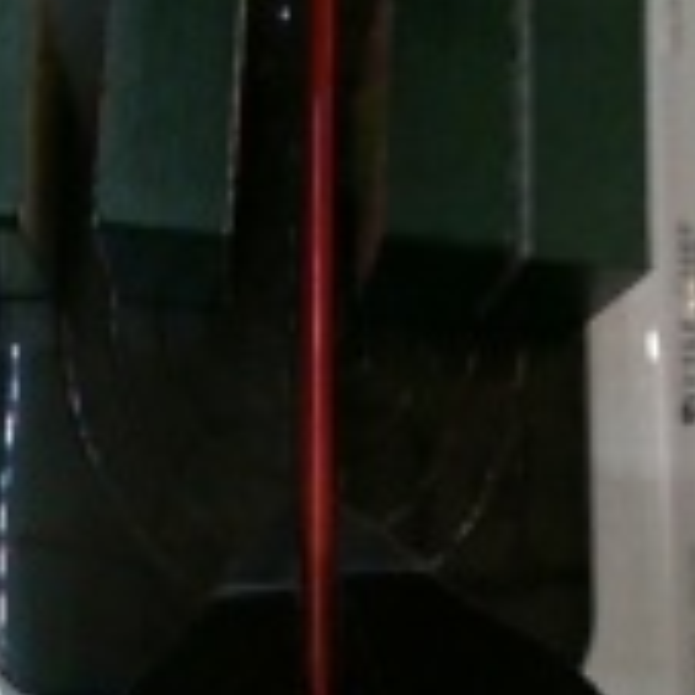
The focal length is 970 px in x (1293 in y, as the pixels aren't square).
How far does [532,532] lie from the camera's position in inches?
7.54

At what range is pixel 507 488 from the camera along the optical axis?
0.192 metres

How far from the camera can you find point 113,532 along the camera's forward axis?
0.580 feet

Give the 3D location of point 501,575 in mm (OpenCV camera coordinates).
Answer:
(30, 34, 190)

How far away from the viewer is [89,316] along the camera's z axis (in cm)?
18.1

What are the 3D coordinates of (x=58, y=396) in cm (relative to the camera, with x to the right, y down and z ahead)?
(-5.4, 0.7, 17.8)

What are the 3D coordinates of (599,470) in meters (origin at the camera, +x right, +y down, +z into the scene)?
(0.050, 0.018, 0.193)

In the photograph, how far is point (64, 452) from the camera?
0.177 meters

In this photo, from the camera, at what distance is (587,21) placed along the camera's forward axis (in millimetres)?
155

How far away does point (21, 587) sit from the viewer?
17.2 cm

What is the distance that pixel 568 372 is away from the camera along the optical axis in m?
0.197

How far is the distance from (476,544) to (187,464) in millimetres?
58

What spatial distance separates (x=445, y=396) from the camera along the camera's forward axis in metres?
0.193
